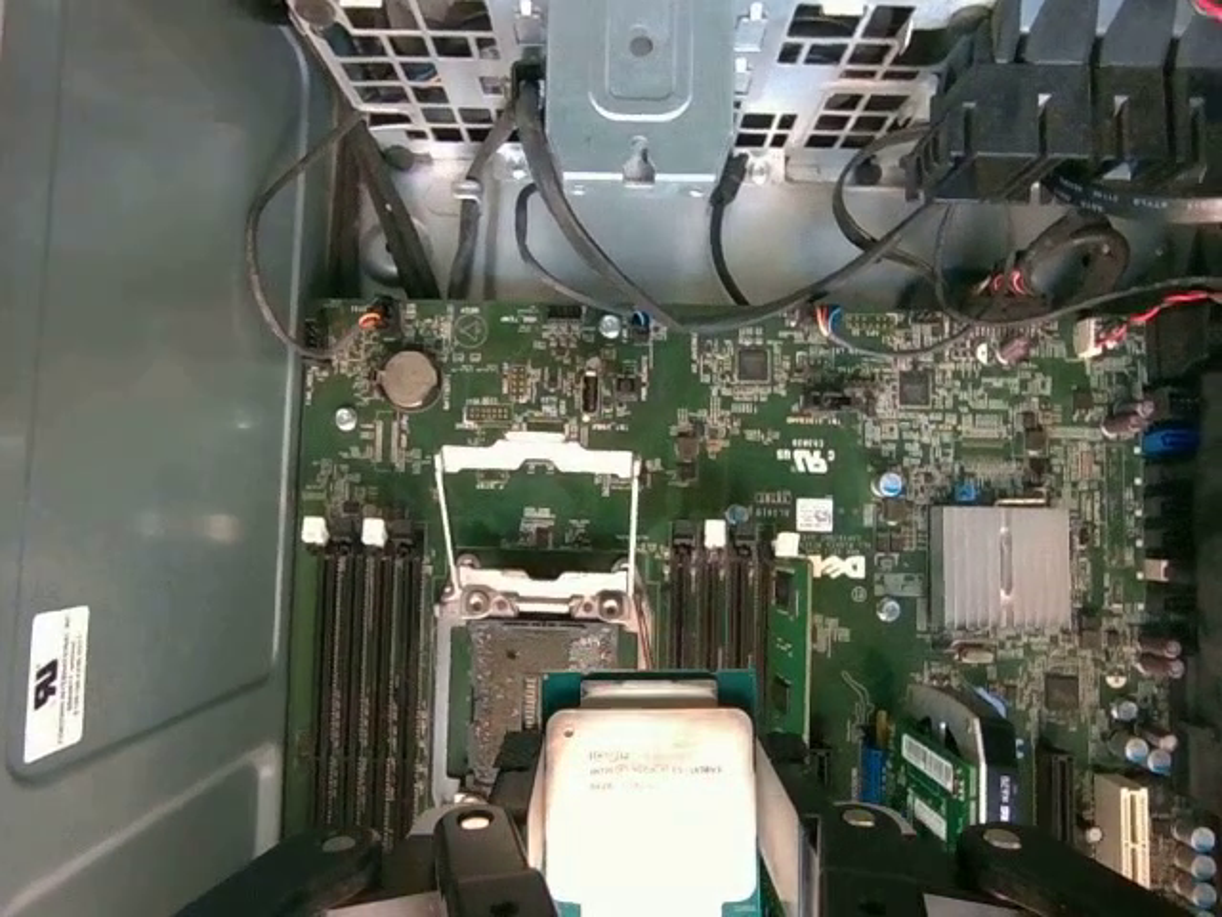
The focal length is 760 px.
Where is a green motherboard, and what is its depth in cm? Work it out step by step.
Location: (812, 482)
Edge pixels: (297, 570), (1143, 585)
Size in the image = √((1143 - 297)² + (585 - 570)²) = 846 px
Physical size ≈ 29.9 cm
Distance from the camera = focal length × physical size / size in the image = 760 × 29.9 / 846 = 26.9 cm
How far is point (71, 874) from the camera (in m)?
0.167
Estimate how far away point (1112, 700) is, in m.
0.262
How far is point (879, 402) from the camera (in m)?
0.271
